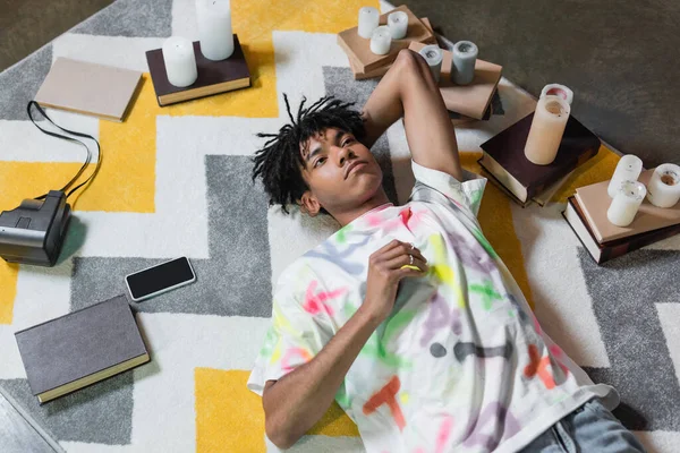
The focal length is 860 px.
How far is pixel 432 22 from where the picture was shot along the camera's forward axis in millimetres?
2490

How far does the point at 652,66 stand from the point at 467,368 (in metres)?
0.90

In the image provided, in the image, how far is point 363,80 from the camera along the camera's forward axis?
236 centimetres

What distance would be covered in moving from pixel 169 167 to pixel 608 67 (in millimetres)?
1115

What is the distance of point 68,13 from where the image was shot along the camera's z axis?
241 centimetres

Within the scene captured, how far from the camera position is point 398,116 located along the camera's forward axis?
2.04 m

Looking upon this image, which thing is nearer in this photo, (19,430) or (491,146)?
(19,430)

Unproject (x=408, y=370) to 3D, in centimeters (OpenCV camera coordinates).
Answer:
(13, 28, 165)

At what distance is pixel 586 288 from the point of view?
2.00m

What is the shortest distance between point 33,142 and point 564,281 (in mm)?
1367

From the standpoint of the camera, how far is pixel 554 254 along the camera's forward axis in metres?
2.06

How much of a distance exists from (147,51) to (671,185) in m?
1.39

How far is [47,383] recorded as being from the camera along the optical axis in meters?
1.75

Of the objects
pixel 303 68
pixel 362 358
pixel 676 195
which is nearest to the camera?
pixel 362 358

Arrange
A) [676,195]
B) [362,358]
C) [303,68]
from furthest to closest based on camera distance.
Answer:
1. [303,68]
2. [676,195]
3. [362,358]

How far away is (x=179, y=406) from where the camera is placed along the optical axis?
1796 mm

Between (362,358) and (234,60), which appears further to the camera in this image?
(234,60)

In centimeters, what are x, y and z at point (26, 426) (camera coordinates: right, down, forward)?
(-66, 42, 179)

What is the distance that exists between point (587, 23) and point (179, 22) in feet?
3.72

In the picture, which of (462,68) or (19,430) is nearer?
(19,430)

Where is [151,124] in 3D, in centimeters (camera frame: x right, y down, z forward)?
(-49, -27, 224)

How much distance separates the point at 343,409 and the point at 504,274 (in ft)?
1.42

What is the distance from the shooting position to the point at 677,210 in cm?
202
